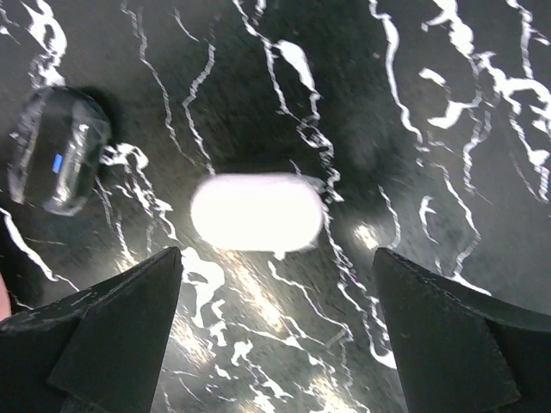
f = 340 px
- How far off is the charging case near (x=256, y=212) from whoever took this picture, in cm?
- 16.8 cm
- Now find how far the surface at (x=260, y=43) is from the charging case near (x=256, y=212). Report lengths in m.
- 0.081 m
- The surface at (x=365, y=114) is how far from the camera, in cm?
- 16.7 cm
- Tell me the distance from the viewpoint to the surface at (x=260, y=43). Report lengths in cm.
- 16.0 cm
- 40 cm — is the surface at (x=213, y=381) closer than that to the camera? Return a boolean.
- true
